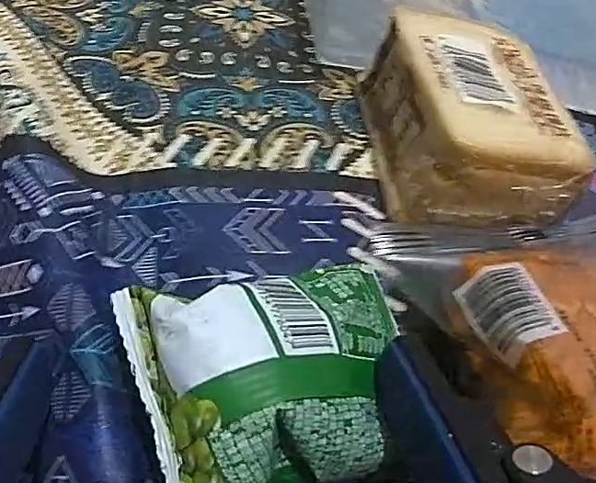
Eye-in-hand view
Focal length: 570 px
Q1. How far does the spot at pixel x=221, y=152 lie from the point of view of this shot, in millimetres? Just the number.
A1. 166

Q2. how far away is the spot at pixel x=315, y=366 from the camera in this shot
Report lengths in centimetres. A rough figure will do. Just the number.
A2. 11

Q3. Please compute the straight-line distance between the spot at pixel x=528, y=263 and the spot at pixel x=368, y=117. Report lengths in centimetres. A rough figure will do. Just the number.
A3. 9

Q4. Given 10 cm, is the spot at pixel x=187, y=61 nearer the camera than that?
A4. no

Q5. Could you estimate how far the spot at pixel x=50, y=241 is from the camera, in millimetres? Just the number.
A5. 131

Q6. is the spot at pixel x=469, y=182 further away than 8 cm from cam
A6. yes

